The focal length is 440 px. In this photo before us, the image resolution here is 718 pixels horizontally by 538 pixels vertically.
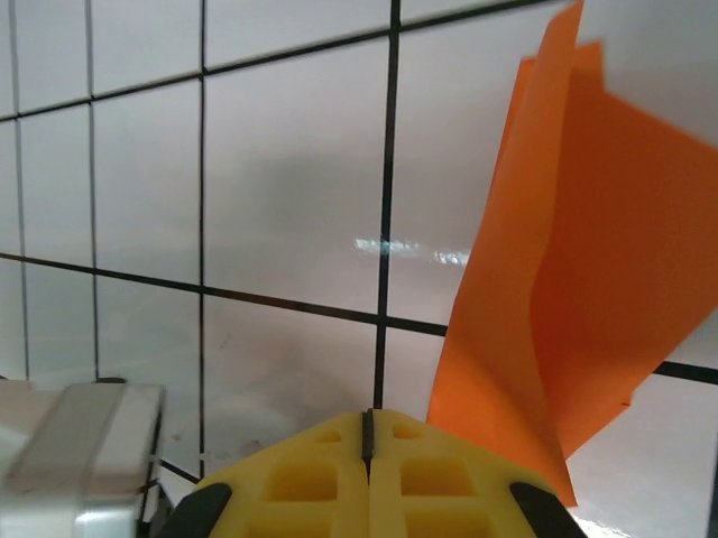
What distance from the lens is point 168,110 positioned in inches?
8.58

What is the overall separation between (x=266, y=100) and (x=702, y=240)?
0.16m

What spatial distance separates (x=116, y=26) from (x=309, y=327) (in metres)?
0.20

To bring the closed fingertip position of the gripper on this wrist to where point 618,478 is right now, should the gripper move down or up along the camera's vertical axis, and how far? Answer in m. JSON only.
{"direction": "down", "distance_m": 0.023}

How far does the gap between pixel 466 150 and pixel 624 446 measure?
0.10 m

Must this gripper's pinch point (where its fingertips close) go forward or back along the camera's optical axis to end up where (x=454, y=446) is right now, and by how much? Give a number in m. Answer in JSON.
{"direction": "back", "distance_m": 0.020}

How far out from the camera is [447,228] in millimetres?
144

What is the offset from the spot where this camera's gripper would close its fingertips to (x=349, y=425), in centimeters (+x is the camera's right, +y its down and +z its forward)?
(-0.4, -0.6, -1.1)

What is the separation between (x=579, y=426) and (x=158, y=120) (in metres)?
0.23

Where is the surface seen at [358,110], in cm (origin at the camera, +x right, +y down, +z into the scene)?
(0.0, -5.9, 15.9)

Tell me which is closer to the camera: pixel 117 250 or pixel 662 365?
pixel 662 365

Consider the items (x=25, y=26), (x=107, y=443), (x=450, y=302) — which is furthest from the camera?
(x=25, y=26)

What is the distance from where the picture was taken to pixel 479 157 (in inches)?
5.39

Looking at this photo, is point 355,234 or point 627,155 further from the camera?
point 355,234

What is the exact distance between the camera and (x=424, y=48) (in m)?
0.14

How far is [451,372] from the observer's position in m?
0.14

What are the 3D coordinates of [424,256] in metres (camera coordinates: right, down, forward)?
(0.022, -0.006, 0.149)

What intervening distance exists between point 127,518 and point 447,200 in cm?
11.9

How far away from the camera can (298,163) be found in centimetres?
17.6

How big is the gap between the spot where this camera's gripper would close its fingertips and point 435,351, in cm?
6.2

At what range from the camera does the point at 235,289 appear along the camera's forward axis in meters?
0.20

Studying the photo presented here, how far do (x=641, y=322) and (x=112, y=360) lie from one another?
0.27m

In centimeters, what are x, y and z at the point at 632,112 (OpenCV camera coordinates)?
(7.1, -4.2, 11.4)

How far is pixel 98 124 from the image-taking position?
0.835ft

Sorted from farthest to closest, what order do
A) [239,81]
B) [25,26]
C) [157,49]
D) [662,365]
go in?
[25,26] → [157,49] → [239,81] → [662,365]

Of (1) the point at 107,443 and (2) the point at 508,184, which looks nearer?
(1) the point at 107,443

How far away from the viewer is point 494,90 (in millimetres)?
133
